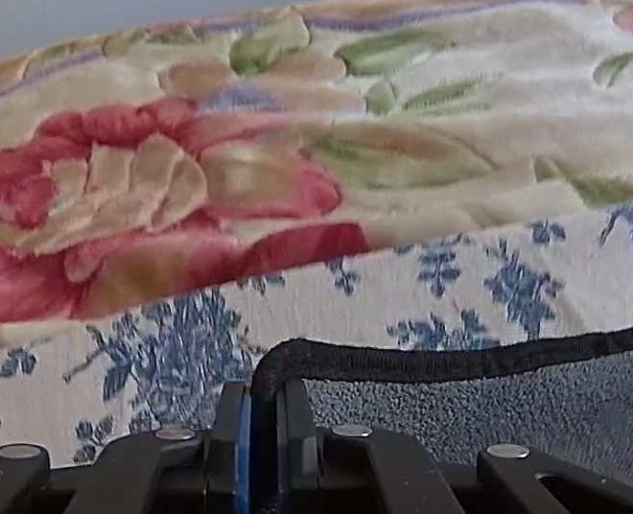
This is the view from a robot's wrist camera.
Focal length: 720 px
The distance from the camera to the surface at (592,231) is 292 millimetres.
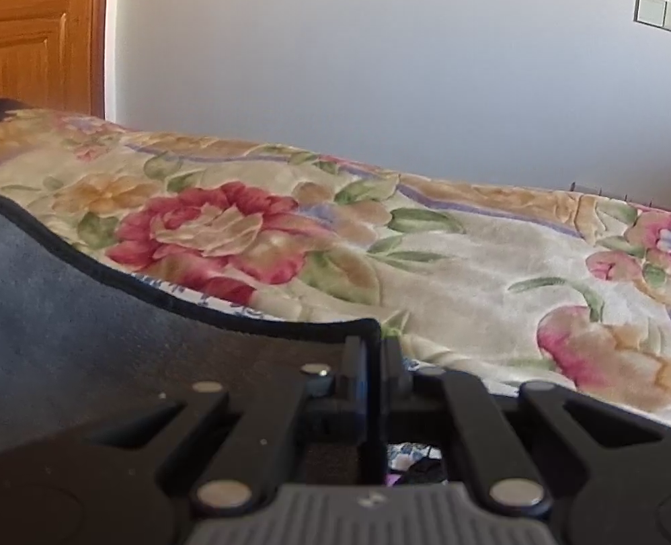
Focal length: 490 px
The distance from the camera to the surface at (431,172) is 1463 millimetres.
